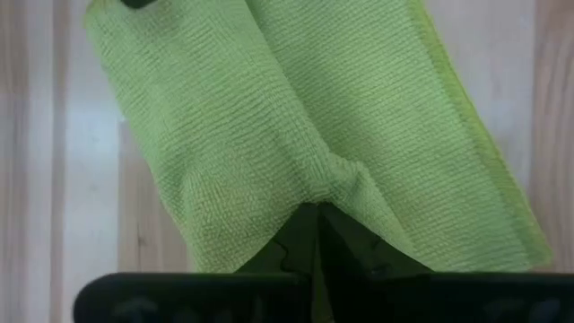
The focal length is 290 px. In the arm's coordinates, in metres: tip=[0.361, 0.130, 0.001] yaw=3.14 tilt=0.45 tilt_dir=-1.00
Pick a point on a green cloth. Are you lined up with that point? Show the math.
Green cloth: at (337, 144)
Going straight down, the gripper lands at: (320, 209)
Error right in the image ≈ 0.007 m
Error up in the image ≈ 0.027 m
Image right, in the arm's axes = (cos(yaw), sin(yaw)) = (cos(3.14), sin(3.14)) = (-1.000, 0.002)
Image up, in the arm's axes = (-sin(yaw), cos(yaw)) = (-0.002, -1.000)
Move = error right × image right + error up × image up = 0.007 × (-1.000, 0.002) + 0.027 × (-0.002, -1.000) = (-0.007, -0.027) m
Goal = tip + move = (0.361, 0.130) + (-0.007, -0.027) = (0.354, 0.103) m
Distance to move = √((-0.007)² + (-0.027)²) = 0.028 m
Lined up (within 0.02 m)? 0.028 ≥ 0.02, so no
